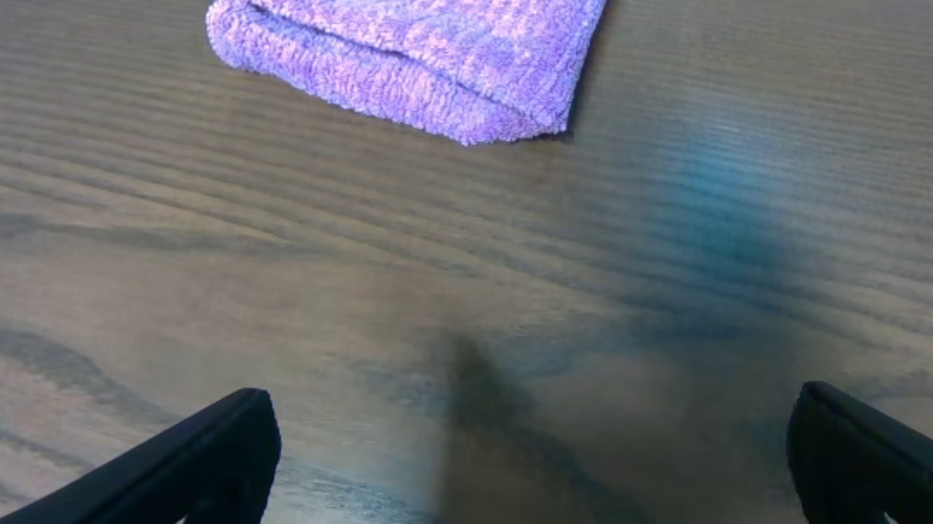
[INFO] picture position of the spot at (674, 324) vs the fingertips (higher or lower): higher
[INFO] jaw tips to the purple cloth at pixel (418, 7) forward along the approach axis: 15.5 cm
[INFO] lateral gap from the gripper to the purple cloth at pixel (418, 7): left: 3.9 cm
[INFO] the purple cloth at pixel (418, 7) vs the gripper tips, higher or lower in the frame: higher
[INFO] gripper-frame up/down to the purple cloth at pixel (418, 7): up: 4.9 cm
